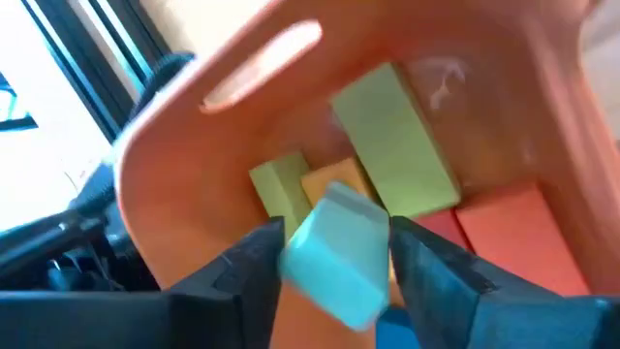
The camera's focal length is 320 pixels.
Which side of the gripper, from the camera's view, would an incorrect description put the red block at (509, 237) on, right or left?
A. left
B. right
A
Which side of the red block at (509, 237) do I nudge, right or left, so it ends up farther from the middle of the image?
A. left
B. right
A
